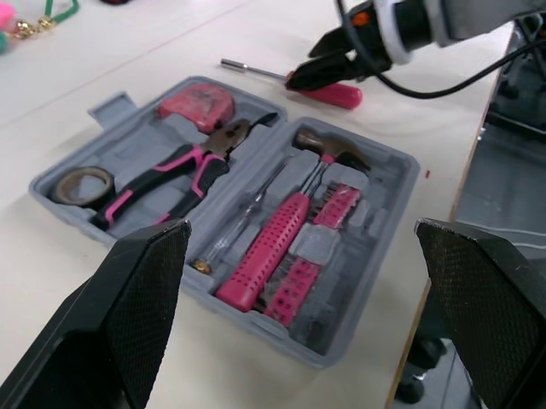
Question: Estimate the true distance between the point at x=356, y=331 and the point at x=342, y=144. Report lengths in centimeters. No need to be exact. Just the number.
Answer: 16

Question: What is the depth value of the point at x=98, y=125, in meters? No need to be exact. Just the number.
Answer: 0.31

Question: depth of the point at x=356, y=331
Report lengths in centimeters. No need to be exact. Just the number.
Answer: 21

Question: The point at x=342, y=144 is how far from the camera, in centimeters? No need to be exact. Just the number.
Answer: 30

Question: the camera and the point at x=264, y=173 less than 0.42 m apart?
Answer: yes

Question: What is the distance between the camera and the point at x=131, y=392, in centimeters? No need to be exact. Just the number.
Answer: 6

